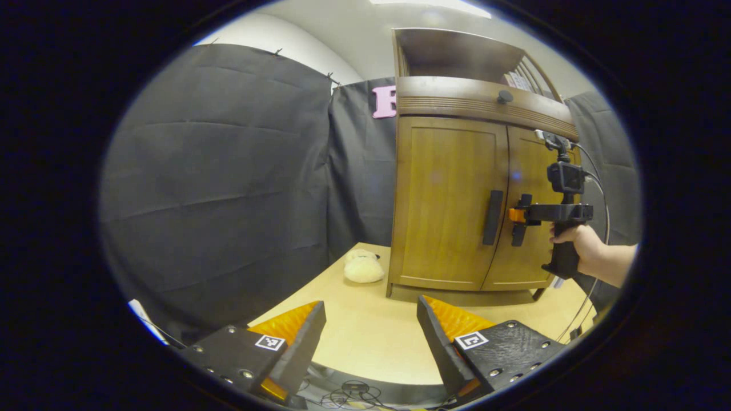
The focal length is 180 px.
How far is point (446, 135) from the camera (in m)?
0.44
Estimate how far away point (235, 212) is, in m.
0.81
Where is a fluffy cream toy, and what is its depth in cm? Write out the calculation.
Position in the image: (364, 269)
Edge pixels: (344, 265), (381, 265)
Apparent span = 381 − 344 = 37 px
Physical span ≈ 15.8 cm
Depth = focal length × physical span ÷ apparent span = 180 × 15.8 ÷ 37 = 76.9 cm
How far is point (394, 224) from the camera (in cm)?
54.9
